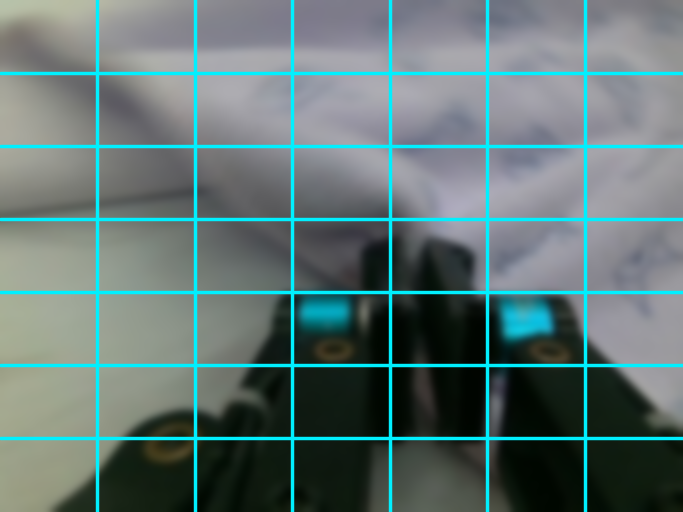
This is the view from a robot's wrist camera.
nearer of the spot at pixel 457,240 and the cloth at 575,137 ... the spot at pixel 457,240
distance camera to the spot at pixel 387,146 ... 5 in
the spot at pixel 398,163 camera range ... 5 in
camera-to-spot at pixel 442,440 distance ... 4 in
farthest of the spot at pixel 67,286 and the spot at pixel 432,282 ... the spot at pixel 67,286
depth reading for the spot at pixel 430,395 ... 4 in
